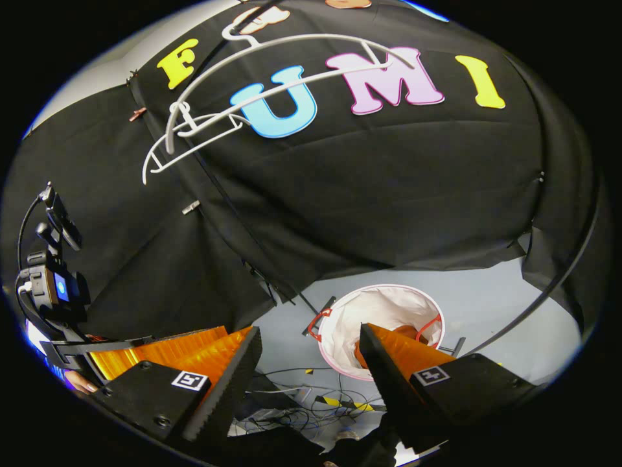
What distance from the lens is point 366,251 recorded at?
119.0 centimetres

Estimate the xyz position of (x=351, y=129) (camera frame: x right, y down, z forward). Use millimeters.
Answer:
(153, -442, 677)

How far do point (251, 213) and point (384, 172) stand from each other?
0.67 m

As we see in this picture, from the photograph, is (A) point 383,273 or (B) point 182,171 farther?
(A) point 383,273

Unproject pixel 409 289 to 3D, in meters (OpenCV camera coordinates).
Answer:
(0.348, 0.220, 0.645)

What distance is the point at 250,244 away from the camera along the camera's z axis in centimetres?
114.4

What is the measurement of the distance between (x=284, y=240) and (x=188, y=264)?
1.898ft

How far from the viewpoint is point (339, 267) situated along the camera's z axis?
145.1 cm

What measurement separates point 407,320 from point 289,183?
86.3 cm

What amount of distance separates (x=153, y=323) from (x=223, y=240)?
764 mm

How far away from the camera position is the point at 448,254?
106.3 centimetres

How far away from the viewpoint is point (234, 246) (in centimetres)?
113.3

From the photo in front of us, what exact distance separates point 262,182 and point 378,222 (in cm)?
60.8

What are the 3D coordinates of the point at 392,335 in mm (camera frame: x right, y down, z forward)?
(58, 80, 121)

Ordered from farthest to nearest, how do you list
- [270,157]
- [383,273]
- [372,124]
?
[383,273] > [270,157] > [372,124]

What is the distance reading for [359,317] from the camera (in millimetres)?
779

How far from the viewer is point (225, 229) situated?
42.01 inches

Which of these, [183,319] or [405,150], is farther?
[183,319]

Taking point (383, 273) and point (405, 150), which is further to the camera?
point (383, 273)

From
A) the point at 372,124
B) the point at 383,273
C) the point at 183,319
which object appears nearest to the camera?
the point at 372,124

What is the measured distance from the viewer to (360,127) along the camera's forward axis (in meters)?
0.66

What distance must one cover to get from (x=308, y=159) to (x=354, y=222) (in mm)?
426

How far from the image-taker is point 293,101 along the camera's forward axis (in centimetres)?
62.9
